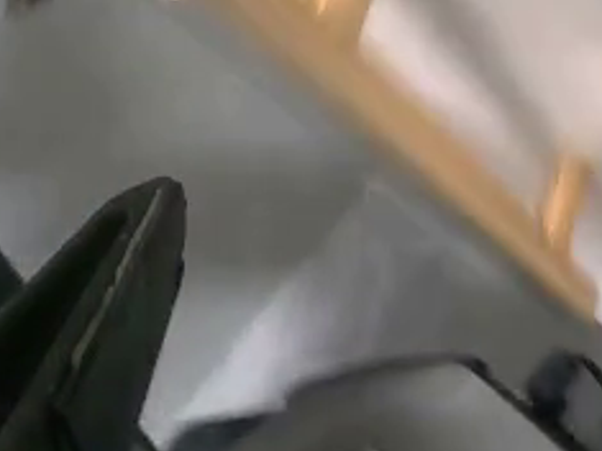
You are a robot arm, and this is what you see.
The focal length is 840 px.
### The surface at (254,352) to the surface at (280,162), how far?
Roughly 25.5 centimeters.

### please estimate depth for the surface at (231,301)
Roughly 99.4 centimeters.

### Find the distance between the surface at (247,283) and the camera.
Roughly 98.9 centimeters.

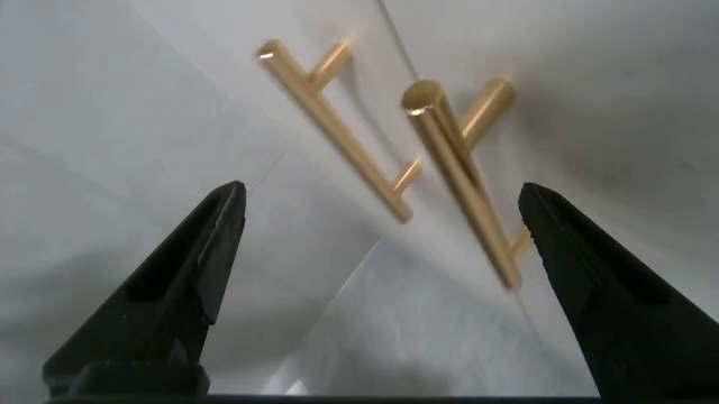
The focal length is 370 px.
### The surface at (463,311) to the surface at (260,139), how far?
Roughly 51.6 centimeters.

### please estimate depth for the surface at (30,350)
Roughly 55.1 centimeters.

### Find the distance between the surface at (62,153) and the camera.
Roughly 47.4 centimeters.

